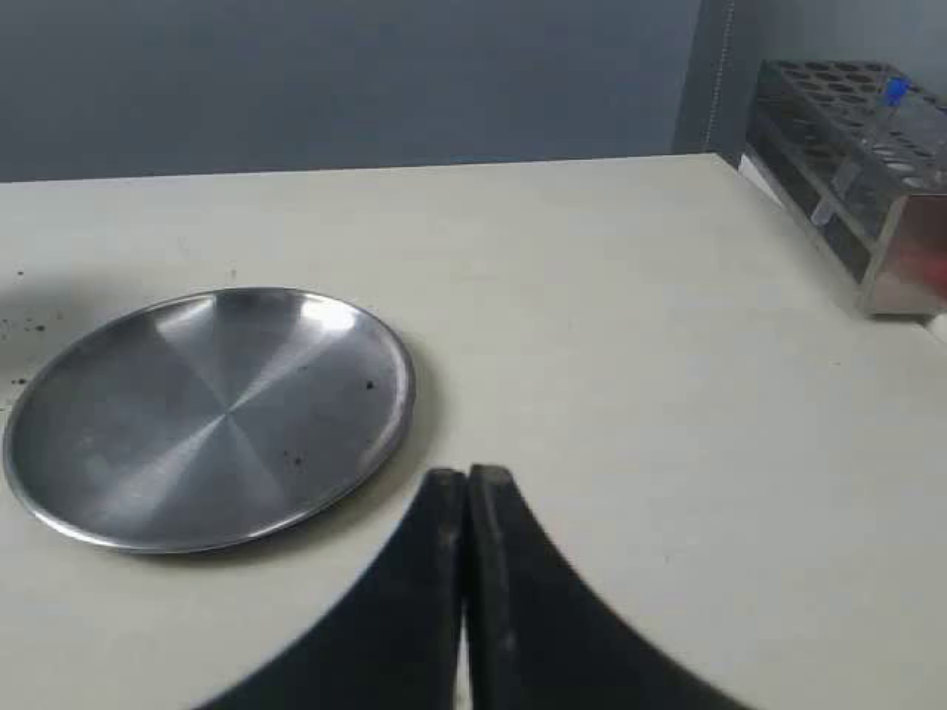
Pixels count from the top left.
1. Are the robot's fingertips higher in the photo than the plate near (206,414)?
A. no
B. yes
A
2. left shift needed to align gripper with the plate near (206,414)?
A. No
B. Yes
B
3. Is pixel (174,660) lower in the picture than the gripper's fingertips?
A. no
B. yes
B
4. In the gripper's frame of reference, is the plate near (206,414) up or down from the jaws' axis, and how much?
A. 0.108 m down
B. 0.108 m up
A
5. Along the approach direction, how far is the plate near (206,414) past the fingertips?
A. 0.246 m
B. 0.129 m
A
